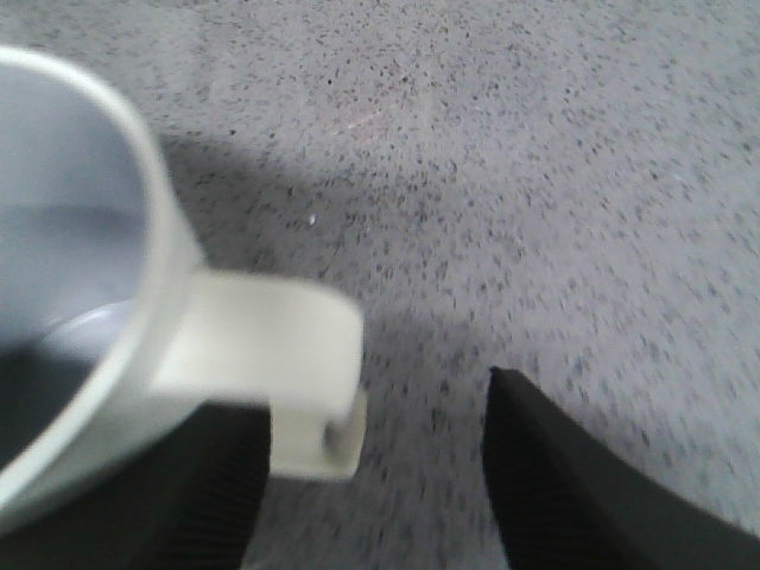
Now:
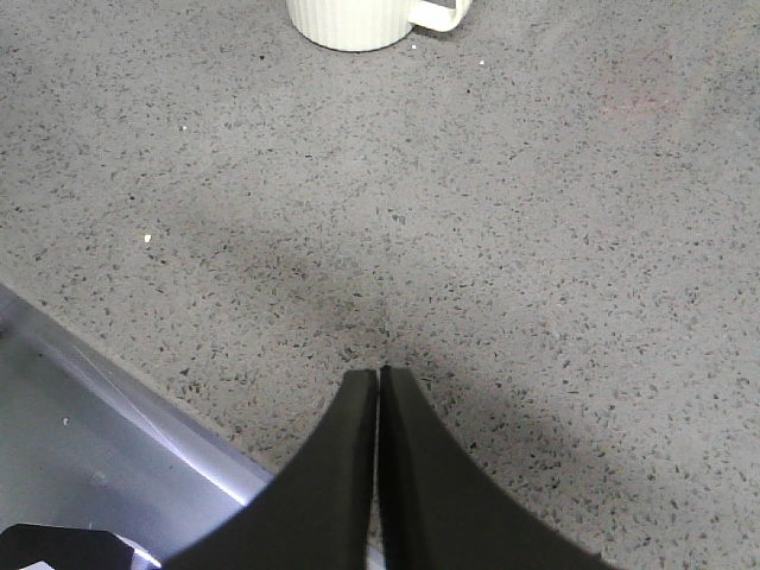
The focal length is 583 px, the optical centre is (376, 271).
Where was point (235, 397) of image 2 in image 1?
out of view
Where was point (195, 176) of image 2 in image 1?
out of view
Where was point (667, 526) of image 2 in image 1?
out of view
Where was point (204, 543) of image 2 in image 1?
on the gripper
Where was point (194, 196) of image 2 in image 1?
out of view
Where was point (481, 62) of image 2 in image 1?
out of view
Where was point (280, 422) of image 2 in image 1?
out of view
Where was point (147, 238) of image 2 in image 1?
out of view
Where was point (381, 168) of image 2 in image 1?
out of view
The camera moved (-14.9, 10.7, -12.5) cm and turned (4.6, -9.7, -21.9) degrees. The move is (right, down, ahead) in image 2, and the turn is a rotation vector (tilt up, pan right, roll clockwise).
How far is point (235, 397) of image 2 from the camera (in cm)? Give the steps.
Same point in image 1: out of view, so can't triangulate
Depth by eye ~ 22.2 cm
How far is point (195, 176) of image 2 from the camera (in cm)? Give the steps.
Same point in image 1: out of view, so can't triangulate
Depth by eye ~ 27.5 cm
